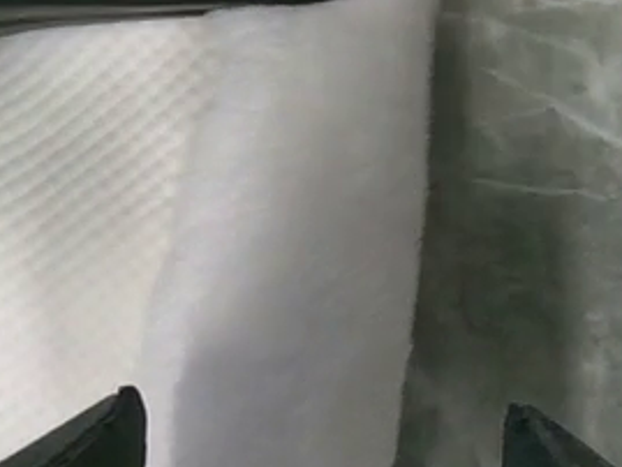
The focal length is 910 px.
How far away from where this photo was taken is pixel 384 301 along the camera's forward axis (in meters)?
0.185

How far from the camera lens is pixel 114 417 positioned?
0.433ft

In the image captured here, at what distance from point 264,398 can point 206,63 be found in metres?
0.073

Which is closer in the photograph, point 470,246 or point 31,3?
point 31,3

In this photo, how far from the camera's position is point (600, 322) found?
0.659ft

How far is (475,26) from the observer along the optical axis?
209 millimetres

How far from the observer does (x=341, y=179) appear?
18.2cm

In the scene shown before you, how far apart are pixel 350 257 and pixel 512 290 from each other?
0.151 ft

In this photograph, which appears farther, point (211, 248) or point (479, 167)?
point (479, 167)

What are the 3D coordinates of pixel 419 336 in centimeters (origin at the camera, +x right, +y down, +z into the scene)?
(2.6, 2.4, 21.2)

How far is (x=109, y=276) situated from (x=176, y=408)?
3.9 cm

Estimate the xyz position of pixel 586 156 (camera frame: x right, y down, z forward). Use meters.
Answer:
(0.062, -0.017, 0.202)

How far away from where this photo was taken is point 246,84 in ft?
0.609

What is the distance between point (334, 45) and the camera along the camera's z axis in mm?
183

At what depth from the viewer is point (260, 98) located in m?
0.184

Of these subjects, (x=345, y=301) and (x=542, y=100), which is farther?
(x=542, y=100)

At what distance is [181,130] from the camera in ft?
0.660

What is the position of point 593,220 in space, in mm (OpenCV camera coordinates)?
(64, -3, 202)

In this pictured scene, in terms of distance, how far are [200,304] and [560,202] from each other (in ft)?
0.276

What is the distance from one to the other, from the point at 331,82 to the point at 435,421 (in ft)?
0.274
